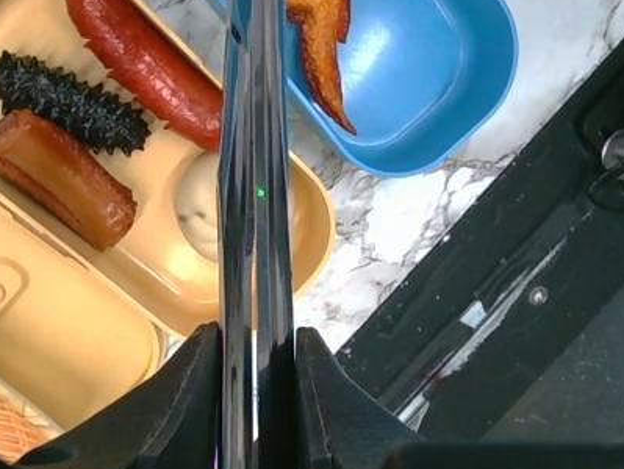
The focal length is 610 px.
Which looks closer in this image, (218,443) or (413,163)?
(218,443)

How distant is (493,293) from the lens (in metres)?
0.38

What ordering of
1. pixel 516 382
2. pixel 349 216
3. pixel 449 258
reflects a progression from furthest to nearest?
pixel 516 382
pixel 449 258
pixel 349 216

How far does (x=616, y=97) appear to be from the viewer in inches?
14.12

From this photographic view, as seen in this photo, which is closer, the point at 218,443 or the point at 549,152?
the point at 218,443

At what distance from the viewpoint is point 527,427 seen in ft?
1.36

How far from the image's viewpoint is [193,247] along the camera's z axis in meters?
0.32

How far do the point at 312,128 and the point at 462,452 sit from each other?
0.982ft

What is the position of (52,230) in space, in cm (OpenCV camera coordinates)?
(-11.6, -0.2, 27.0)

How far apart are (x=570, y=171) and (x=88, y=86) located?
0.27 m

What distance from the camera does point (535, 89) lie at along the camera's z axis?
353mm

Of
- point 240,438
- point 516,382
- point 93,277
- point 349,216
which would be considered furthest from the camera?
point 516,382

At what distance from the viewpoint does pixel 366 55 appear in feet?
1.04

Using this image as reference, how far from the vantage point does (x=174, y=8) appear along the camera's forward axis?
0.29 m

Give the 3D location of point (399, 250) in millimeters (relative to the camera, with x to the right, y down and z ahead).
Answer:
(50, 10, 356)

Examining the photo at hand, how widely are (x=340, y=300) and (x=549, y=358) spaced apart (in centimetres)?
15.4

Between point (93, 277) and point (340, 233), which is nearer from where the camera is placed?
point (93, 277)

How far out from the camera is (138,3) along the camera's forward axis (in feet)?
0.82

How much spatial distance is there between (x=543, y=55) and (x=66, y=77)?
9.90 inches

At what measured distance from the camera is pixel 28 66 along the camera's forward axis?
0.26 metres

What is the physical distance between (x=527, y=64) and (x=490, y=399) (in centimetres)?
20.8

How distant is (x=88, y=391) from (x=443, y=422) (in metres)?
0.22

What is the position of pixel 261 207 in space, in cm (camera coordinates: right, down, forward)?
(-1.1, -0.6, 14.0)
